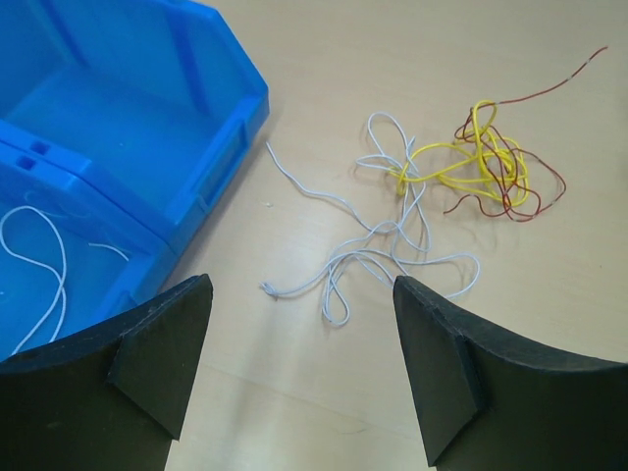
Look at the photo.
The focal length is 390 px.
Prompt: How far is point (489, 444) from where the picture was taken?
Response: Looks like 74 mm.

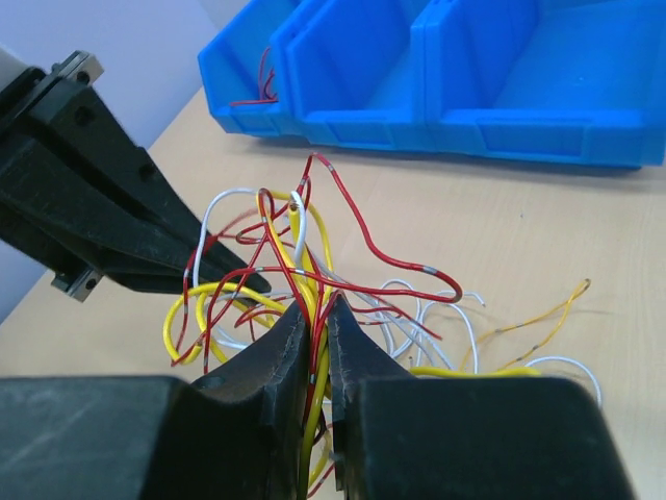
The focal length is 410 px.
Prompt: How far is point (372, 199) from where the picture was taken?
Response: Looks like 378 mm.

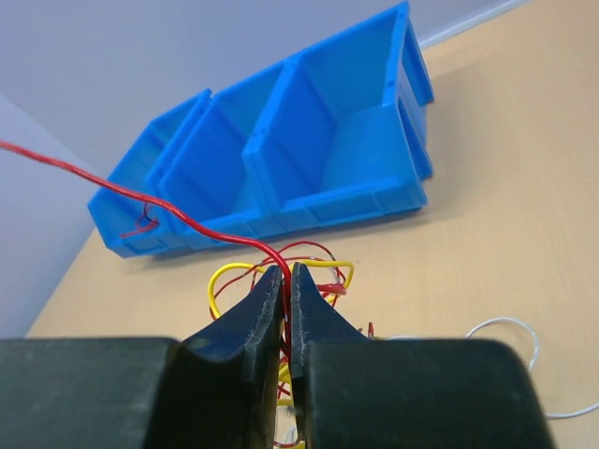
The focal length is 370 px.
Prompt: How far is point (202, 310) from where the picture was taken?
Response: Looks like 436 mm.

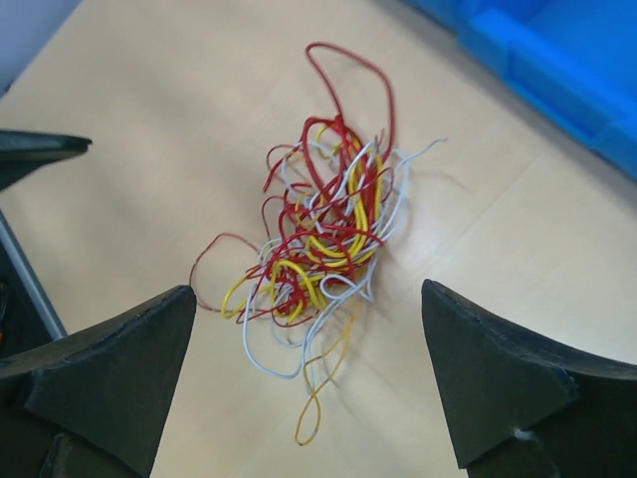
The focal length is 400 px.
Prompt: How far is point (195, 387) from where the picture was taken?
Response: Looks like 304 mm.

